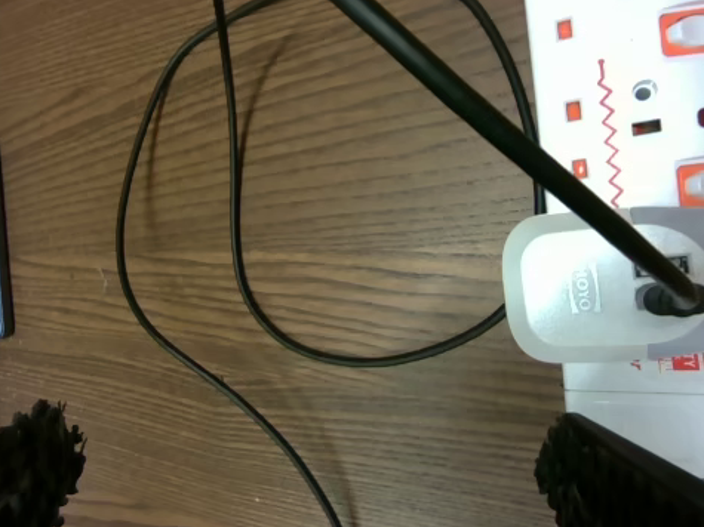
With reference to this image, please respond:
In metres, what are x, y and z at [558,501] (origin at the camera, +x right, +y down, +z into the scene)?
(0.040, 0.047, 0.097)

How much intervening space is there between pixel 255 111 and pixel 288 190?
0.168 ft

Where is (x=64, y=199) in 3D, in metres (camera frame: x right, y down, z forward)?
(-0.211, -0.047, 0.337)

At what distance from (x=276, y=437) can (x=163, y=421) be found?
3.95 inches

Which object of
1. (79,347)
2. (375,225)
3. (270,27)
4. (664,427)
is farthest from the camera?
(79,347)

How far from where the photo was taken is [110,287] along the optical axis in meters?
0.32

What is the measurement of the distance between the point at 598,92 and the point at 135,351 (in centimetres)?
29.3

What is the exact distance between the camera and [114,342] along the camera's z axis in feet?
1.04

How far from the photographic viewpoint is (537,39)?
0.626ft

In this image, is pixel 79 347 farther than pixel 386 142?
Yes

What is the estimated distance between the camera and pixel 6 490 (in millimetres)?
69

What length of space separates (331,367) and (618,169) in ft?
0.52

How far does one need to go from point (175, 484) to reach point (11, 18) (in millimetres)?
380

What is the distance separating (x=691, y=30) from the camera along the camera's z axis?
0.17m

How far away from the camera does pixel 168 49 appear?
0.974ft

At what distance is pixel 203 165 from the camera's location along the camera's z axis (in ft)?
0.94

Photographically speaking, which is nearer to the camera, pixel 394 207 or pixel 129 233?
pixel 394 207

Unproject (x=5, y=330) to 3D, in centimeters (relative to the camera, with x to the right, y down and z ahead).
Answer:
(-27.0, 5.2, 35.4)

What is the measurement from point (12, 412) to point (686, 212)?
44.8 cm

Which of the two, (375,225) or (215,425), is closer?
(375,225)

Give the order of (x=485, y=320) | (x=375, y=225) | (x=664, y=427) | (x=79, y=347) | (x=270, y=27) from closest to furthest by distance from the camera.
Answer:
(x=664, y=427), (x=485, y=320), (x=375, y=225), (x=270, y=27), (x=79, y=347)

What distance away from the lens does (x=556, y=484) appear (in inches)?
3.87

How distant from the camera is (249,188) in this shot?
273mm
